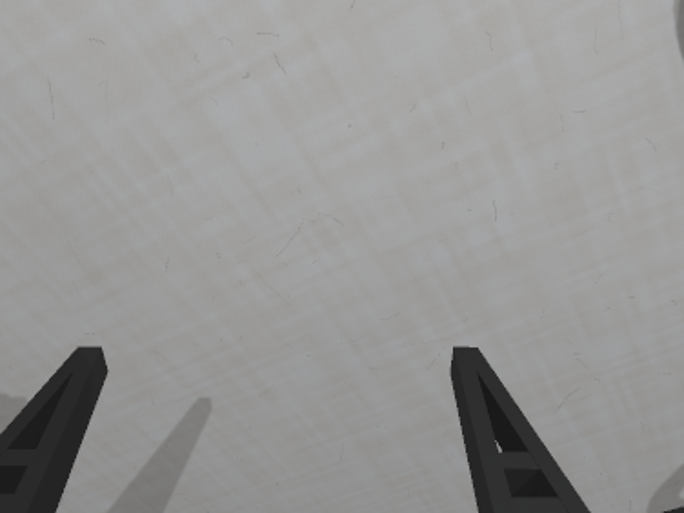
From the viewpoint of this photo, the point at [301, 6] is 171 mm away.
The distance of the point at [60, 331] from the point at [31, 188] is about 62 mm.
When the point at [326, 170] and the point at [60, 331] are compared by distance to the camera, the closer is the point at [326, 170].
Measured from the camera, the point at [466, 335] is 245 mm away.
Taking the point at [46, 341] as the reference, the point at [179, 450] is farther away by 40 mm.
